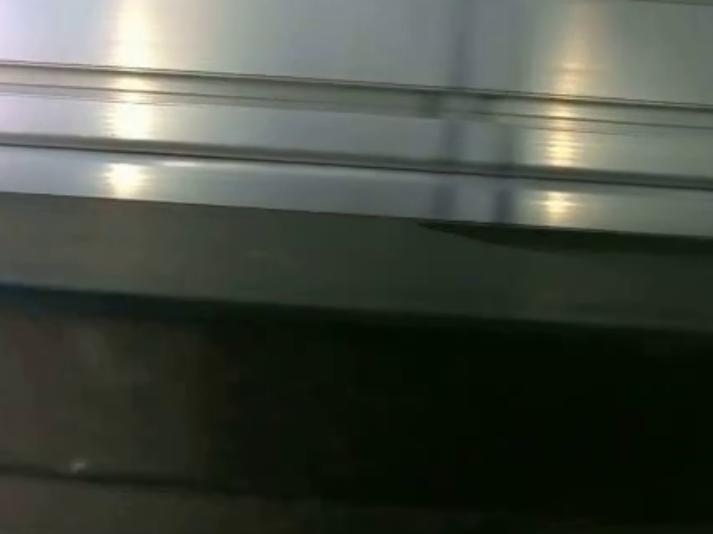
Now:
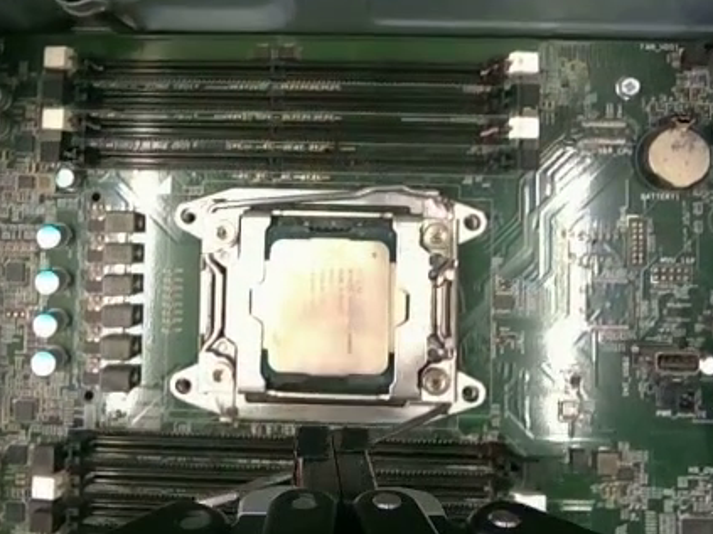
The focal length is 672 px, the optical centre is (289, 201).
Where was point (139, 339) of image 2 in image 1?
out of view
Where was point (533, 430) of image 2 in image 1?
out of view
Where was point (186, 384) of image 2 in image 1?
out of view
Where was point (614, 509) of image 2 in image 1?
out of view
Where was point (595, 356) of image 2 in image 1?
out of view
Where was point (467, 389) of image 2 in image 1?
out of view
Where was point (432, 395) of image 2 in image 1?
out of view
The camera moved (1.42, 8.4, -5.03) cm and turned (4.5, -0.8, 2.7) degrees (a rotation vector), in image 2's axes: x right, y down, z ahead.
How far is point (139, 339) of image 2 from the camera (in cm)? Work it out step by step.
In image 1: out of view, so can't triangulate
Depth by eye ≈ 22.2 cm
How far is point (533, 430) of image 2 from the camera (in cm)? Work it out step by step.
In image 1: out of view, so can't triangulate
Depth by eye ≈ 21.7 cm
